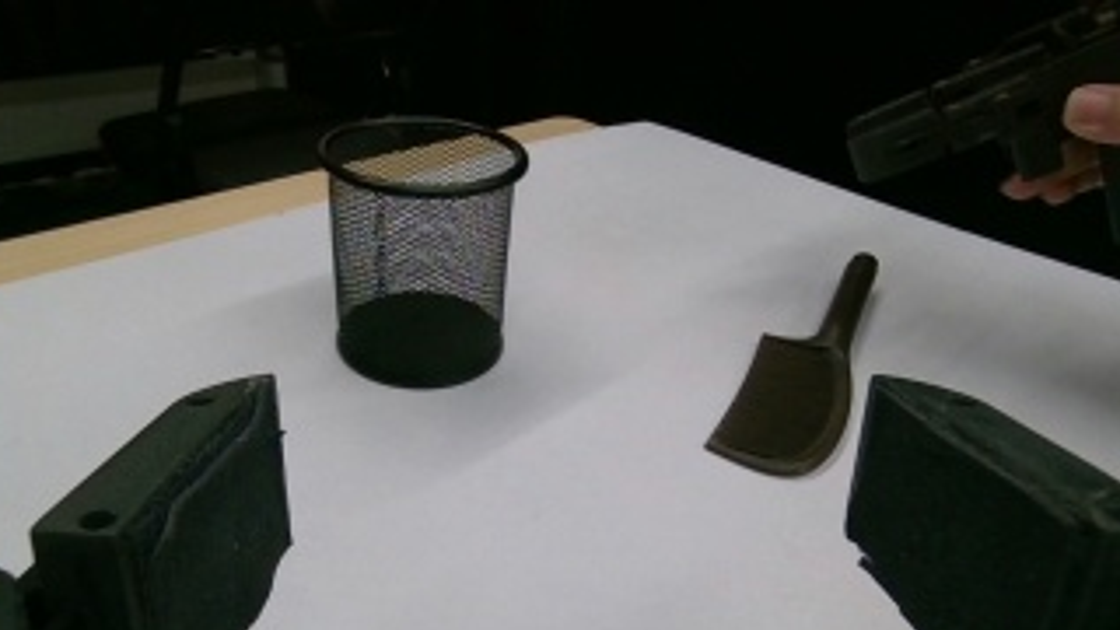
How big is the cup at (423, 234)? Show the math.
True span ≈ 12.8 cm
Opposite edges: (423, 117), (423, 386)
Span in pixels = 386 − 117 = 269 px
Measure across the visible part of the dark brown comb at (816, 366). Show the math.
True span ≈ 5.0 cm
Opposite edges: (760, 338), (848, 382)
Span in pixels = √((848 − 760)² + (382 − 338)²) = 98 px
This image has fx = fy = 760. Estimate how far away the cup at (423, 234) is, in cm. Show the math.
Depth = focal length × true span ÷ span in pixels = 760 × 12.8 ÷ 269 = 36.2 cm
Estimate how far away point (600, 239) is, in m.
0.502
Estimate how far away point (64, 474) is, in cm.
29.4
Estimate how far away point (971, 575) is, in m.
0.085
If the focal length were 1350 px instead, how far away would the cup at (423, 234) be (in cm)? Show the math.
Depth = focal length × true span ÷ span in pixels = 1350 × 12.8 ÷ 269 = 64.2 cm
